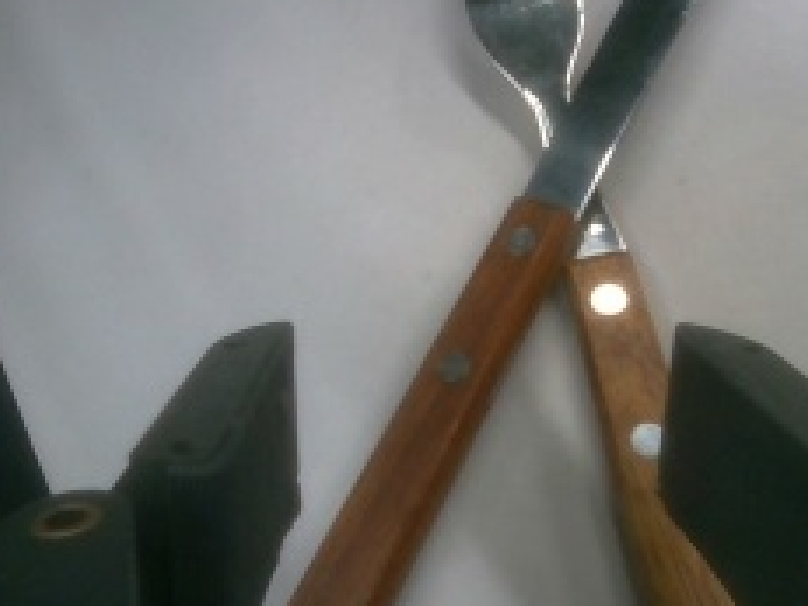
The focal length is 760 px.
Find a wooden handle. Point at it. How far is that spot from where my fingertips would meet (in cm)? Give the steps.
Where the fingertips would meet: pixel (472, 370), depth ≈ 11.2 cm
Wooden handle: pixel (344, 597), depth ≈ 12.4 cm
Forward = object depth - fingertip depth = 12.4 - 11.2 = 1.2 cm
Right of the fingertips ≈ -2.0 cm
Down from the fingertips ≈ 3.8 cm
Distance = sqrt(forward^2 + right^2 + down^2) = sqrt(1.2^2 + (-2.0)^2 + 3.8^2) = 4.5 cm
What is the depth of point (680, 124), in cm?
16.3
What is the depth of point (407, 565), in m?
0.13
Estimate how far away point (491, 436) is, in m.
0.14
